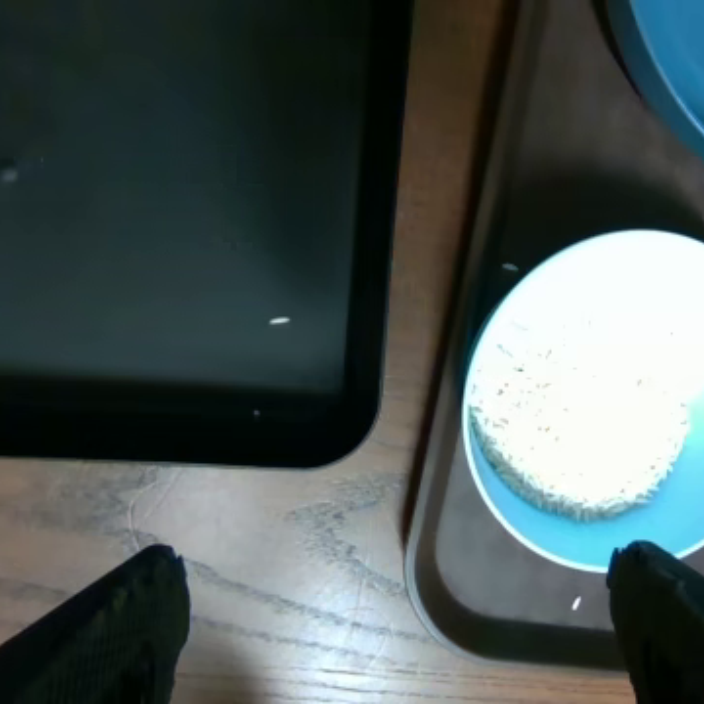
<question>For the next grasp on the bowl located at <669, 300>, shift left or shift right?</question>
<answer>right</answer>
<question>What planar move lines the claw up with the black tray located at <83, 178>, no forward motion?</question>
<answer>4.4 inches to the left, 1.1 inches up</answer>
<question>Still short of the black tray located at <83, 178> after the jaws advance 4 inches straight ahead? Yes or no?</question>
<answer>yes</answer>
<question>distance camera the bowl located at <669, 300></question>
<answer>~9.4 inches</answer>
